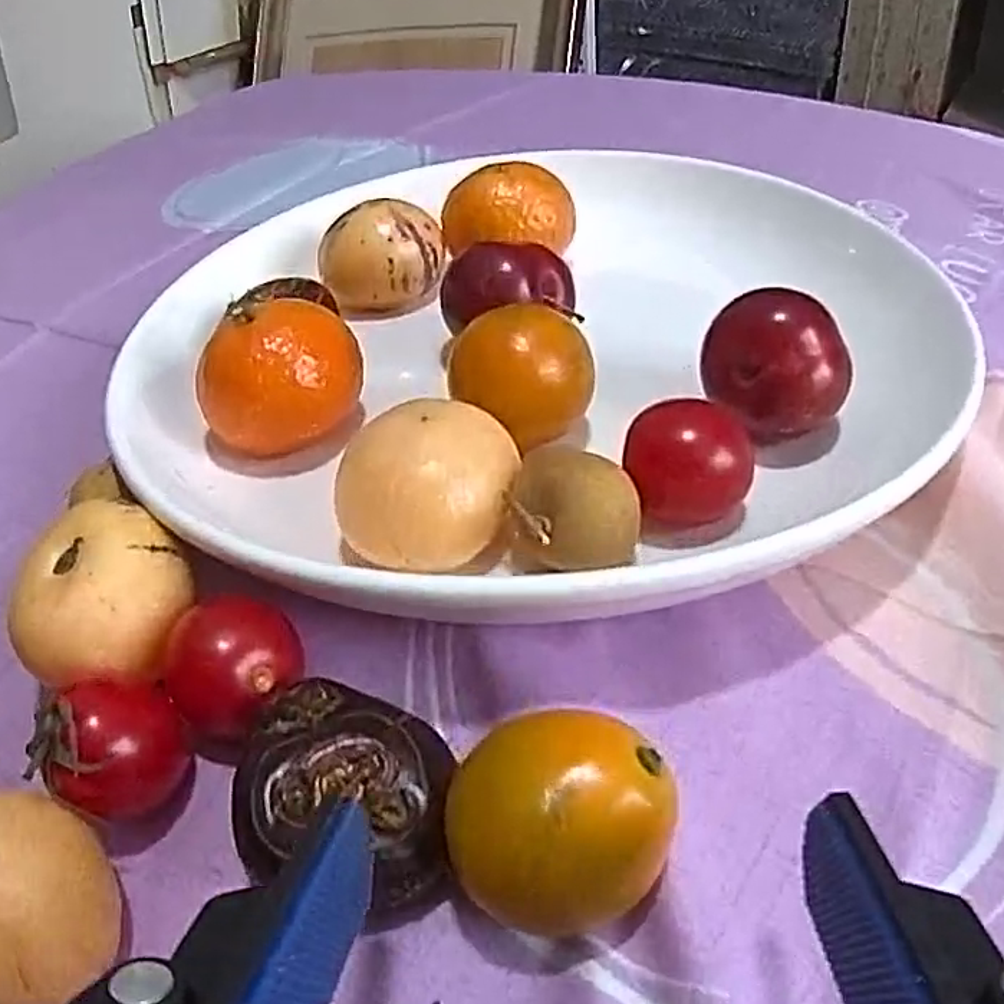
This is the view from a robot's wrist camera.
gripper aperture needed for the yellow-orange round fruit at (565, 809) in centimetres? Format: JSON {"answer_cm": 3.6}
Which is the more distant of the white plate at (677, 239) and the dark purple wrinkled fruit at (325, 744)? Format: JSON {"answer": "white plate"}
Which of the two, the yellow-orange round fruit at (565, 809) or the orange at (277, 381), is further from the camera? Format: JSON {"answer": "orange"}
